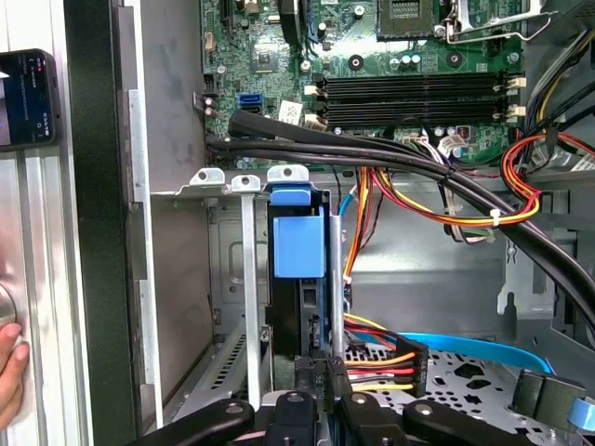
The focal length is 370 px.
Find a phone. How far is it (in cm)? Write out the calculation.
Location: (30, 116)
Edges: (29, 49), (29, 146)
Apparent size = 146 - 49 = 97 px
Physical size ~ 8.0 cm
Depth = focal length * physical size / apparent size = 370 * 8.0 / 97 = 30.5 cm
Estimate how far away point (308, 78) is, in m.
0.29
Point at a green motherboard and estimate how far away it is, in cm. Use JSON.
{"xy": [246, 51], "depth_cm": 28.9}
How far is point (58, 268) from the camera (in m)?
0.33
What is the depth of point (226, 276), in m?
0.32
